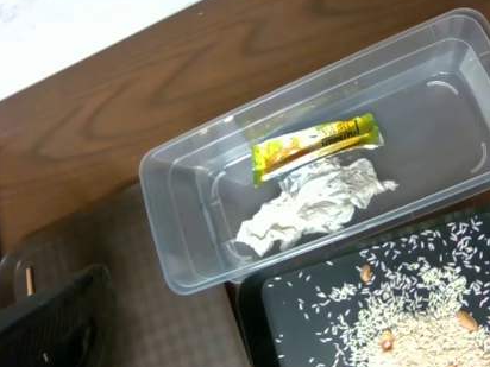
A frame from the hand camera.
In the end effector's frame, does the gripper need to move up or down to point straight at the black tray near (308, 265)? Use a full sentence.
In the end effector's frame, the vertical direction toward the black tray near (308, 265) is down.
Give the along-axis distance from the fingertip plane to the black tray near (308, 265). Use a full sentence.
In the pointing direction, the distance still to close between the jaws and the black tray near (308, 265) is 24.2cm.
